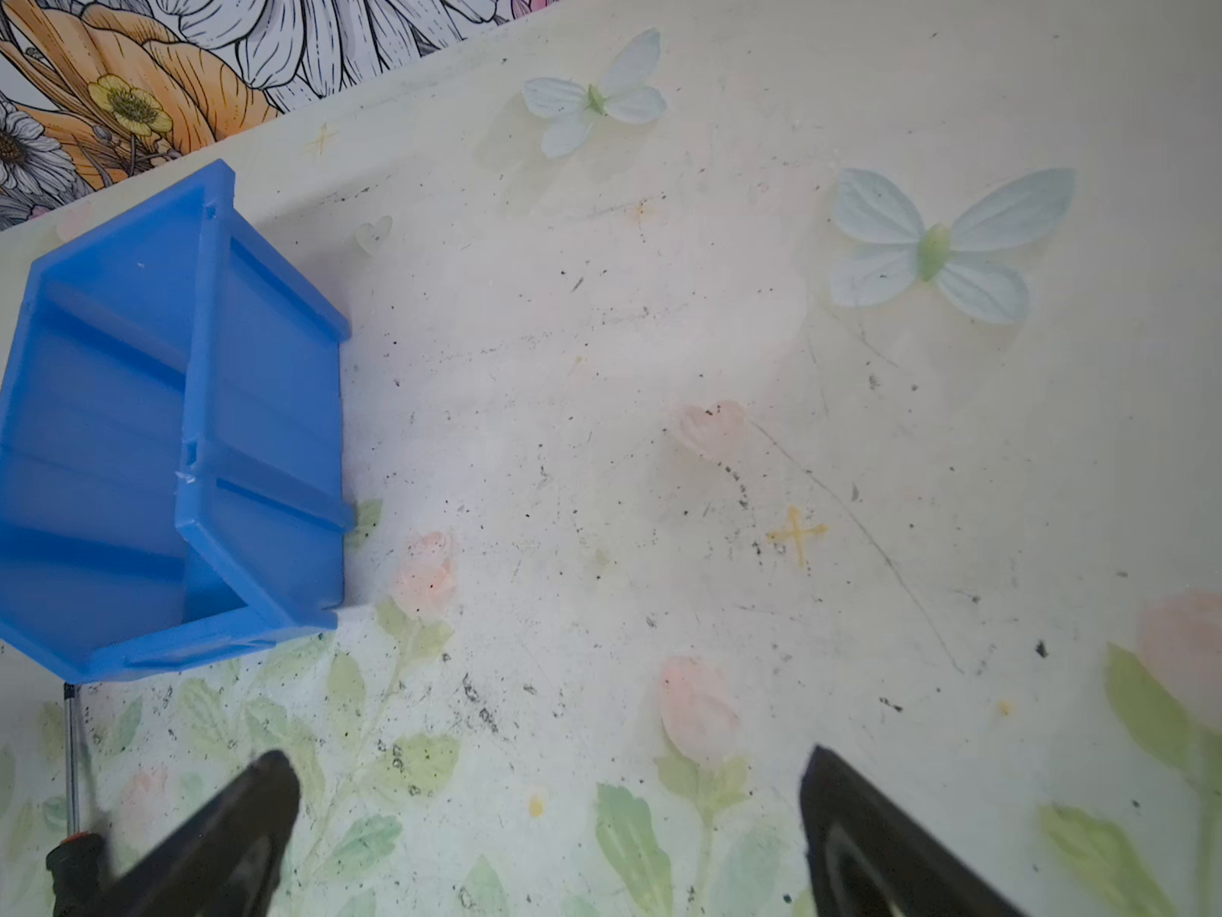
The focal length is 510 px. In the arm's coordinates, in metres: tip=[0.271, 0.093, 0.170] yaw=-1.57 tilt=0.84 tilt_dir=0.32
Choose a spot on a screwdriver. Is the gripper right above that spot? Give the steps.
Screwdriver: at (73, 864)
Spot straight below the gripper: (654, 710)
Error right in the picture ≈ -0.337 m
Error up in the picture ≈ -0.084 m
Picture right, in the arm's axes = (cos(yaw), sin(yaw)) = (cos(-1.57), sin(-1.57)) = (0.001, -1.000)
Picture up, in the arm's axes = (-sin(yaw), cos(yaw)) = (1.000, 0.001)
Move = error right · picture right + error up · picture up = -0.337 · (0.001, -1.000) + (-0.084) · (1.000, 0.001) = (-0.084, 0.337) m
New position = tip + move = (0.271, 0.093) + (-0.084, 0.337) = (0.187, 0.430) m
Length of the move = √((-0.084)² + 0.337²) = 0.347 m
Lined up (within 0.02 m)? 0.347 ≥ 0.02, so no
